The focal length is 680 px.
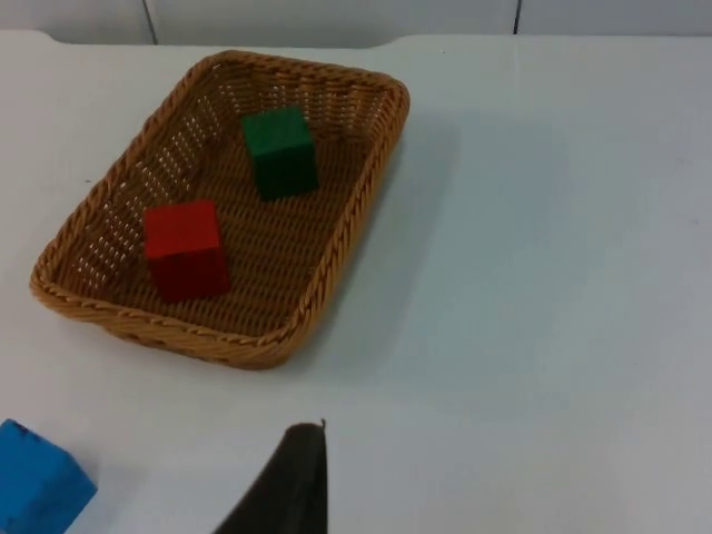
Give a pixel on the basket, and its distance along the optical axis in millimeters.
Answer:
(334, 256), 447 millimeters

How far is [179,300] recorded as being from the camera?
492 mm

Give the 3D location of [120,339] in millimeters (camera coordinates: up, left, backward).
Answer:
(-39, 167, -488)

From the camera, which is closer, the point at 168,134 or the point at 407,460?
the point at 407,460

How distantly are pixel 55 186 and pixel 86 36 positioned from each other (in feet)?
0.873

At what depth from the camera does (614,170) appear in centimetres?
57.8

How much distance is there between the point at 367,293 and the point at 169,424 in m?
0.167

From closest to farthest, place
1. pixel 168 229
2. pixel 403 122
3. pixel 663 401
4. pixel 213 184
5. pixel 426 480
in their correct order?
pixel 426 480 → pixel 663 401 → pixel 168 229 → pixel 403 122 → pixel 213 184

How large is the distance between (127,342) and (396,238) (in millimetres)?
217

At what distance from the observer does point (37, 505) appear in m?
0.369

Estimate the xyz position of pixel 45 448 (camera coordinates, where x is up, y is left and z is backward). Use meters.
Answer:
(-0.091, 0.173, -0.382)

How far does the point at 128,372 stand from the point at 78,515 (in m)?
0.101

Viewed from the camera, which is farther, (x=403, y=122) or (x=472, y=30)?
(x=472, y=30)

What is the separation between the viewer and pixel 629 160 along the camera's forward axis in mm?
586

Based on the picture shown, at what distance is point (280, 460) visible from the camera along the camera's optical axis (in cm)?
10.1

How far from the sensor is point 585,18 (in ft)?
2.304

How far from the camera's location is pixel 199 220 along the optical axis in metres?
0.473

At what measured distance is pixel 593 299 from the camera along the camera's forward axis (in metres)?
0.492
